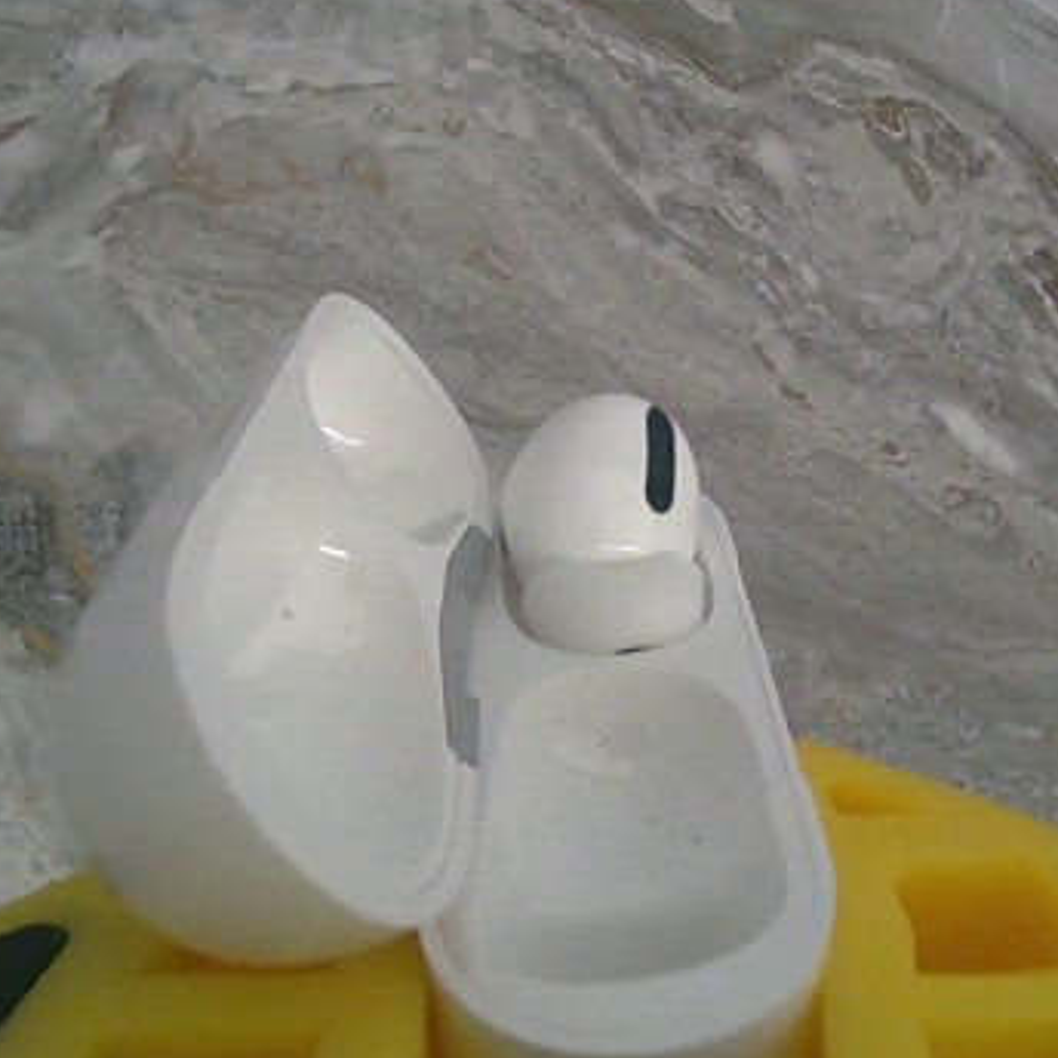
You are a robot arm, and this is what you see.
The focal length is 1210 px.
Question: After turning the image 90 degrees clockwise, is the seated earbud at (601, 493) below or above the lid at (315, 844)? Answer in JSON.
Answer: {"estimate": "below"}

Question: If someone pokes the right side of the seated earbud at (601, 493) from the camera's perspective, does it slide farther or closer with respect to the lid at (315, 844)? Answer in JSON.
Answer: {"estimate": "closer"}

